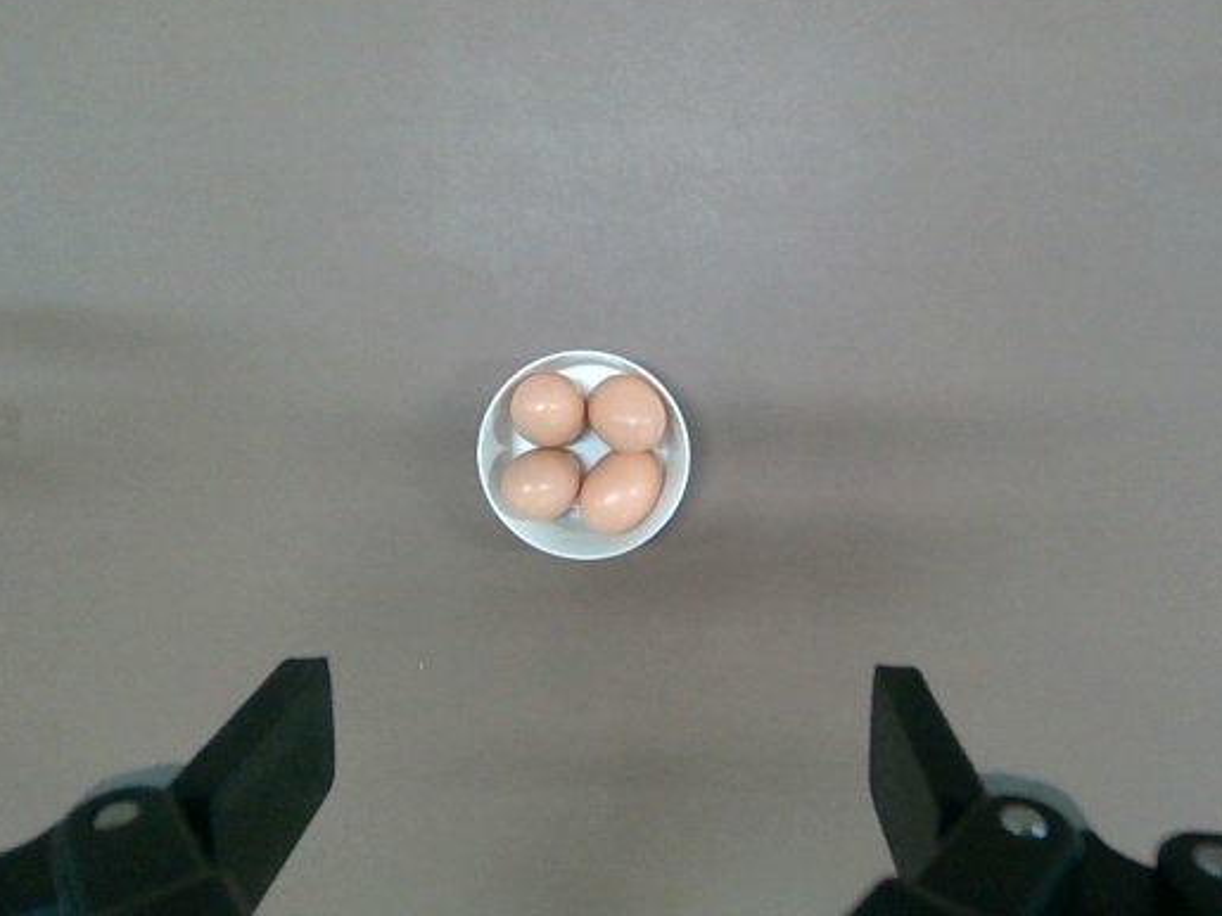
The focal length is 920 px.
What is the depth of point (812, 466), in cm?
56.1
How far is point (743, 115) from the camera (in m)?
0.539
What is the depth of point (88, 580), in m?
0.571
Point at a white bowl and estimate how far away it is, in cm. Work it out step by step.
Pixel: (565, 537)
Edges: (478, 455), (689, 455)
Span in pixels = 689 - 478 = 211 px
Real span ~ 12.1 cm
Depth = focal length * real span / span in pixels = 920 * 12.1 / 211 = 52.8 cm
